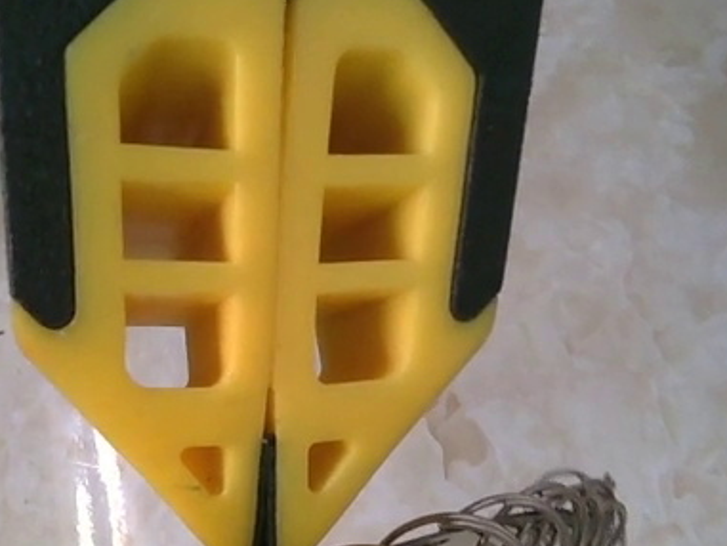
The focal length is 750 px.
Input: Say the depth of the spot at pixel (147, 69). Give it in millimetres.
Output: approx. 72 mm
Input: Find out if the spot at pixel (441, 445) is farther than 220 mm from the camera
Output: yes
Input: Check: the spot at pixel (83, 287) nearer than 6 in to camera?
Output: yes
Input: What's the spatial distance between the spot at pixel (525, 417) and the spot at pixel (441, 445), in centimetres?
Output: approx. 4.6 cm
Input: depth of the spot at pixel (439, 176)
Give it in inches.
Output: approx. 3.2 in
